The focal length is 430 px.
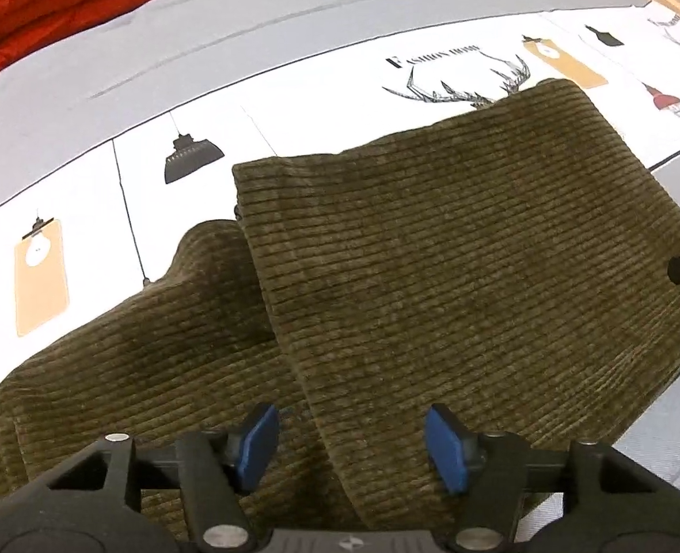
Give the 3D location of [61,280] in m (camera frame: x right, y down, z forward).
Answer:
(-0.230, -0.001, 0.301)

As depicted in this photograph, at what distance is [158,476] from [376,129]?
1.124 feet

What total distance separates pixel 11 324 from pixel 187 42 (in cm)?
42.7

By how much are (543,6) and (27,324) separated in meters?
0.814

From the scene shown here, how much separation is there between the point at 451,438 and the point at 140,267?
0.899 ft

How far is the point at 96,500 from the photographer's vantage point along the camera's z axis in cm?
6.0

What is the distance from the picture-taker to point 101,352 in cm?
22.1

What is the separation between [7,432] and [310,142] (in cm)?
32.6

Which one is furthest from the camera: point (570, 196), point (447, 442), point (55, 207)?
point (55, 207)

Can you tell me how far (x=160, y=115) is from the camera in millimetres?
410

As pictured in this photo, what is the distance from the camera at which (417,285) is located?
0.731 ft

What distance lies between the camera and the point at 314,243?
0.225m

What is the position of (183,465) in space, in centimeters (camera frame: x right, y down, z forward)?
(-3.4, 4.0, 8.1)

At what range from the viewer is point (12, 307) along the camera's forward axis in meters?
0.290

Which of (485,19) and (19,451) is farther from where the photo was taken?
(485,19)

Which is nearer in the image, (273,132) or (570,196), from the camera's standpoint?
(570,196)

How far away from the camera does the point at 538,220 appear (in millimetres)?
241

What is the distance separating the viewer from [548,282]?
223mm

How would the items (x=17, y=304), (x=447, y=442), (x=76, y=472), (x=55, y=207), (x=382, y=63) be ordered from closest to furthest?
(x=76, y=472) → (x=447, y=442) → (x=17, y=304) → (x=55, y=207) → (x=382, y=63)

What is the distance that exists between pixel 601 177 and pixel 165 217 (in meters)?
0.332

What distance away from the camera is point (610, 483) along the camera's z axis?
72 mm

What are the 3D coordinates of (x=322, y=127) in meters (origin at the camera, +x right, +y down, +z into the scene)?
(-0.016, -0.136, 0.374)
